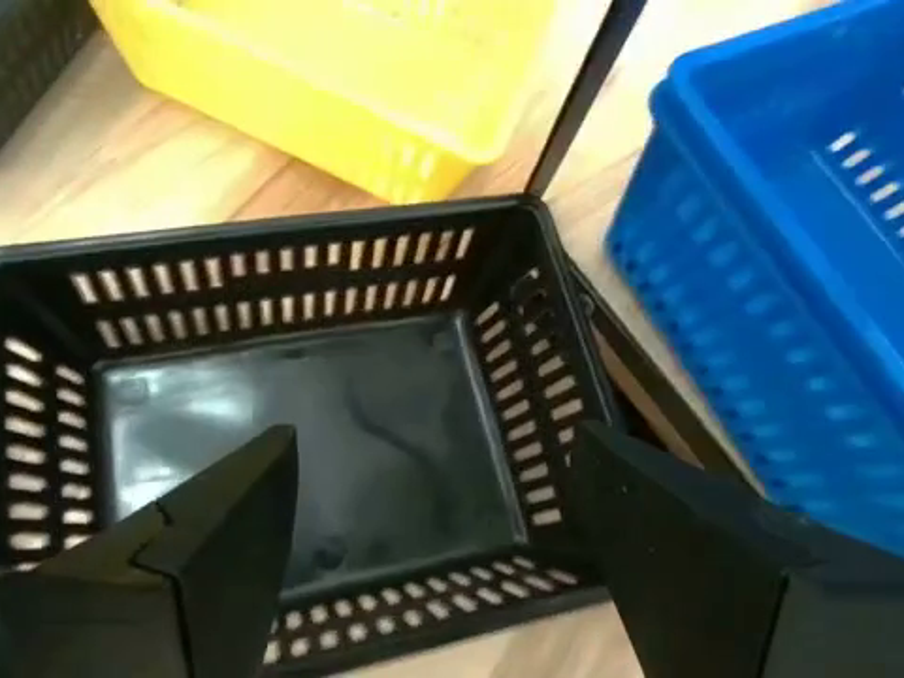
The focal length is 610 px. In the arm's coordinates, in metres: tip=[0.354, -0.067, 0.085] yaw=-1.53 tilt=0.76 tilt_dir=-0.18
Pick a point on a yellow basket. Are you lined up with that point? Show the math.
Yellow basket: at (328, 57)
Going straight down, the gripper lands at: (355, 513)
Error right in the picture: about -0.014 m
Error up in the picture: about 0.188 m
Picture right, in the arm's axes = (cos(yaw), sin(yaw)) = (cos(-1.53), sin(-1.53)) = (0.041, -0.999)
Picture up, in the arm's axes = (-sin(yaw), cos(yaw)) = (0.999, 0.041)
Move = error right * picture right + error up * picture up = -0.014 * (0.041, -0.999) + 0.188 * (0.999, 0.041) = (0.187, 0.022) m
Goal = tip + move = (0.354, -0.067) + (0.187, 0.022) = (0.541, -0.045) m
Distance to move = sqrt(0.187^2 + 0.022^2) = 0.188 m
Lined up (within 0.02 m)? 0.188 >= 0.02, so no
